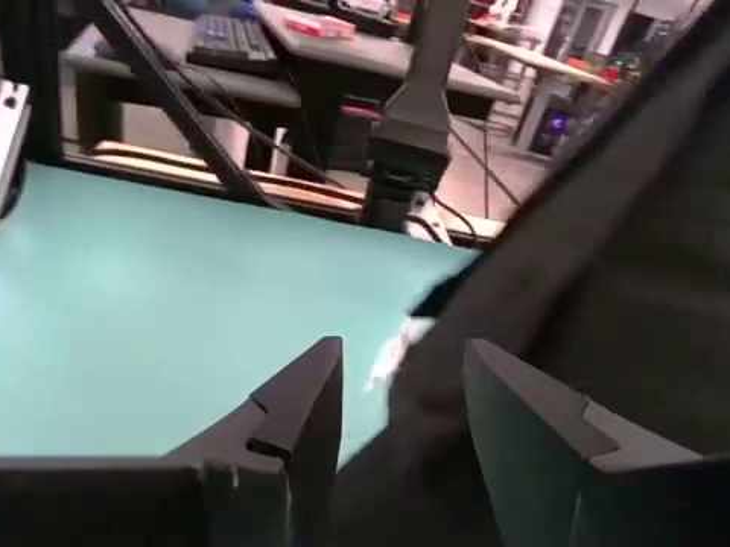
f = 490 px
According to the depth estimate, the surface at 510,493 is 3.2 in from the camera.
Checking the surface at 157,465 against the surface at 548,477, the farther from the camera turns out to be the surface at 548,477.
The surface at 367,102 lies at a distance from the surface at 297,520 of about 20.9 in.
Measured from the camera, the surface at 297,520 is 2.5 in away.
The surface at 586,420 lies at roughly 2.7 in from the camera.
